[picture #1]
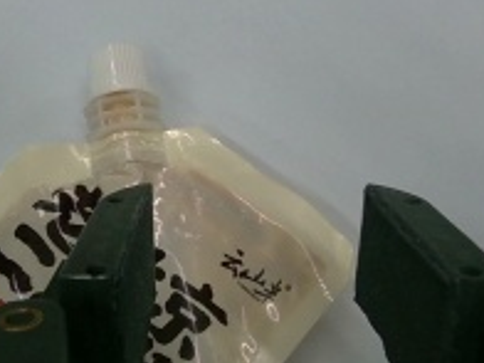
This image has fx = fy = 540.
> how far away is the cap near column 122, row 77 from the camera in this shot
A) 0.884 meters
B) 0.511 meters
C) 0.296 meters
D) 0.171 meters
D
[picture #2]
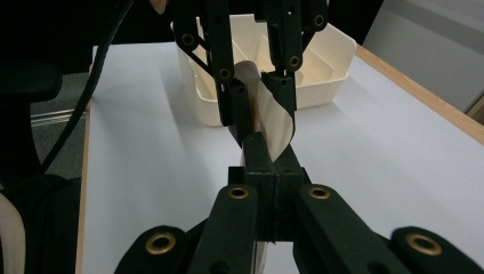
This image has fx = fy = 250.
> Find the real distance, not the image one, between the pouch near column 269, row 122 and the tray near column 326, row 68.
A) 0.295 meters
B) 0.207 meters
A
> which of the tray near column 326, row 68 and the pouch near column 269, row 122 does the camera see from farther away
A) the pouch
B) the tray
B
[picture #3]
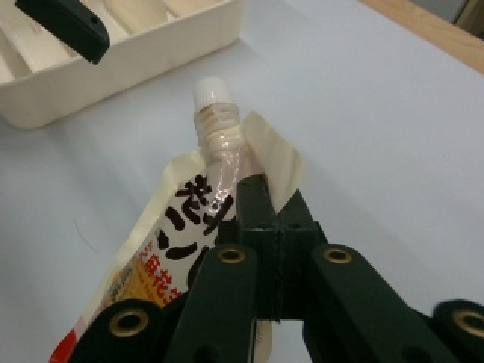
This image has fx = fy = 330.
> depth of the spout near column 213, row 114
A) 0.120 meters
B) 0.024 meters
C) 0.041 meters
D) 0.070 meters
A
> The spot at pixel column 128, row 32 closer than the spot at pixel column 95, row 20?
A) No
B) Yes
A
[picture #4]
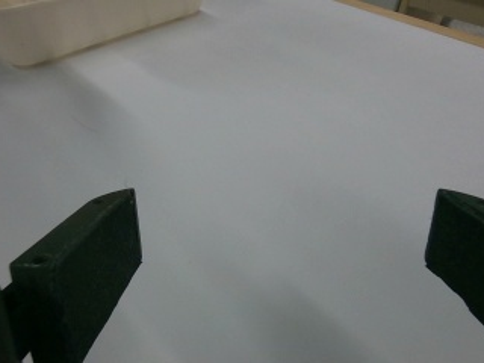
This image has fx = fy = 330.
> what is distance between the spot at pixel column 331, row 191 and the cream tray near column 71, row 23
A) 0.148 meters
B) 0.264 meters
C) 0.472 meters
B
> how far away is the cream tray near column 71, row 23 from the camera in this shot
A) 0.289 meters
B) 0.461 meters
A
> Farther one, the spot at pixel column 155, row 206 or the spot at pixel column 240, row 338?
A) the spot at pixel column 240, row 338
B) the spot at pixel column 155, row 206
B
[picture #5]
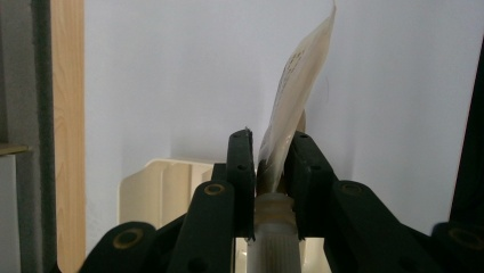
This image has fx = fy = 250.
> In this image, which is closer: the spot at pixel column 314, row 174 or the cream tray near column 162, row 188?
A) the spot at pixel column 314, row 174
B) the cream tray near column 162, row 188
A
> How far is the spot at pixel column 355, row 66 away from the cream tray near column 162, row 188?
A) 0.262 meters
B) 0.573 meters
A
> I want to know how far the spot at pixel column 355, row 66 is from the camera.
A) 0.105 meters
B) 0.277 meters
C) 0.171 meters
B
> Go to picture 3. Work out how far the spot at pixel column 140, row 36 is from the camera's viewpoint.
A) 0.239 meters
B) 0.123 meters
A
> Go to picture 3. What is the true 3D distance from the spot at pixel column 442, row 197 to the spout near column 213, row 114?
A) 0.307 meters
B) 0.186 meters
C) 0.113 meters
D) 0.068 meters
B
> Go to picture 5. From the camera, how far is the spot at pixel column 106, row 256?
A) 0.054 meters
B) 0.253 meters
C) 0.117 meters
A
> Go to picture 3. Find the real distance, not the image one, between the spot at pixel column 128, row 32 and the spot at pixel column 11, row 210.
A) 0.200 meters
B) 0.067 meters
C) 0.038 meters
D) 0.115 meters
A
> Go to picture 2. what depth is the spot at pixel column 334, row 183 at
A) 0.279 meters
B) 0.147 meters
A
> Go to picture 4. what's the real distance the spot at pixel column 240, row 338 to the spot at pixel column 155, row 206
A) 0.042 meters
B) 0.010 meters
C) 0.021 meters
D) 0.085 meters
D
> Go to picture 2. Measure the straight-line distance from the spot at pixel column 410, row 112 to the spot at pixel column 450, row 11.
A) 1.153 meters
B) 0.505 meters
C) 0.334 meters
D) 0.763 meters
A
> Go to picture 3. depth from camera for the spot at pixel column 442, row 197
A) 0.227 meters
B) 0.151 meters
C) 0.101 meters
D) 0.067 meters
A
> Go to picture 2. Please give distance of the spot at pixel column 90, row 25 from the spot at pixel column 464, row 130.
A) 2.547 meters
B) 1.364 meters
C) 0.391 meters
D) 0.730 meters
B
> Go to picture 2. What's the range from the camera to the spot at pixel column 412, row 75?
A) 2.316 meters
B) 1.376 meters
B
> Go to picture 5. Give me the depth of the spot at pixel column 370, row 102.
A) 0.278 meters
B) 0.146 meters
A
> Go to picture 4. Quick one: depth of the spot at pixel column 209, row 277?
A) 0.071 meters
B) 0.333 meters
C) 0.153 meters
C
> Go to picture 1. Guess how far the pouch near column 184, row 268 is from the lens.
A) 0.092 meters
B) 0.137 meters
B
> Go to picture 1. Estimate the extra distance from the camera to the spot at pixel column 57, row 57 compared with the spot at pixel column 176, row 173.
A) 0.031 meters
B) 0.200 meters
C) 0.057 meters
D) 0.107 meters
A
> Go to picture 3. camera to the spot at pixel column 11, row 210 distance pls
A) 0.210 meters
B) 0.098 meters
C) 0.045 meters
A
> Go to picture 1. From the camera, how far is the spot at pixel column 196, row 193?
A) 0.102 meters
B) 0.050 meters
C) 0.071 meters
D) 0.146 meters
D
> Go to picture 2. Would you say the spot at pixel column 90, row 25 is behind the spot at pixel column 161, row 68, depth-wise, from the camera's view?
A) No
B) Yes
B
